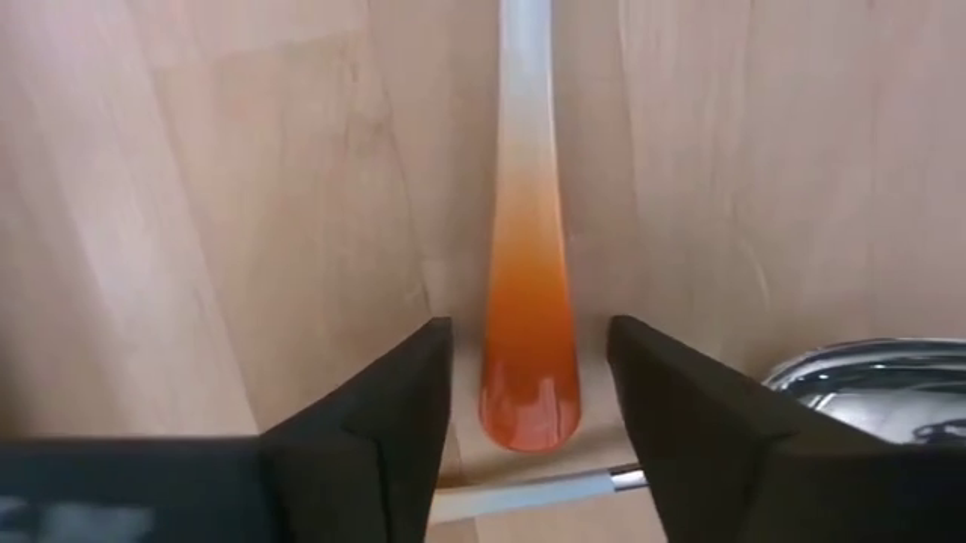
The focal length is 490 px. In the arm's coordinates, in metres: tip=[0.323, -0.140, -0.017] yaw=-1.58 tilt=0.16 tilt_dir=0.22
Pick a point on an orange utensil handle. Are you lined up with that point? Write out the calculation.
Orange utensil handle: at (529, 347)
Going straight down, the gripper lands at: (527, 351)
Gap right in the image ≈ 0.000 m
Gap up in the image ≈ 0.008 m
Image right, in the arm's axes = (cos(yaw), sin(yaw)) = (cos(-1.58), sin(-1.58)) = (-0.009, -1.000)
Image up, in the arm's axes = (-sin(yaw), cos(yaw)) = (1.000, -0.009)
Move = gap right × image right + gap up × image up = 0.000 × (-0.009, -1.000) + 0.008 × (1.000, -0.009) = (0.008, 0.000) m
Goal = tip + move = (0.323, -0.140) + (0.008, 0.000) = (0.331, -0.140) m
Length of the move = √(0.008² + 0.000²) = 0.008 m
Lined up (within 0.02 m)? 0.008 < 0.02, so yes
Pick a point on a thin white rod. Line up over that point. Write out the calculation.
Thin white rod: at (529, 490)
Going straight down, the gripper lands at: (527, 351)
Gap right in the image ≈ 0.000 m
Gap up in the image ≈ -0.027 m
Image right, in the arm's axes = (cos(yaw), sin(yaw)) = (cos(-1.58), sin(-1.58)) = (-0.009, -1.000)
Image up, in the arm's axes = (-sin(yaw), cos(yaw)) = (1.000, -0.009)
Move = gap right × image right + gap up × image up = 0.000 × (-0.009, -1.000) + (-0.027) × (1.000, -0.009) = (-0.027, 0.000) m
Goal = tip + move = (0.323, -0.140) + (-0.027, 0.000) = (0.296, -0.140) m
Length of the move = √((-0.027)² + 0.000²) = 0.027 m
Lined up before moving (within 0.02 m)? 0.027 ≥ 0.02, so no
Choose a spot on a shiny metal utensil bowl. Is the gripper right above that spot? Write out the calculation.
Shiny metal utensil bowl: at (876, 383)
Going straight down, the gripper lands at: (527, 351)
Gap right in the image ≈ 0.066 m
Gap up in the image ≈ 0.001 m
Image right, in the arm's axes = (cos(yaw), sin(yaw)) = (cos(-1.58), sin(-1.58)) = (-0.009, -1.000)
Image up, in the arm's axes = (-sin(yaw), cos(yaw)) = (1.000, -0.009)
Move = gap right × image right + gap up × image up = 0.066 × (-0.009, -1.000) + 0.001 × (1.000, -0.009) = (0.000, -0.066) m
Goal = tip + move = (0.323, -0.140) + (0.000, -0.066) = (0.323, -0.206) m
Length of the move = √(0.000² + (-0.066)²) = 0.066 m
Lined up (within 0.02 m)? 0.066 ≥ 0.02, so no
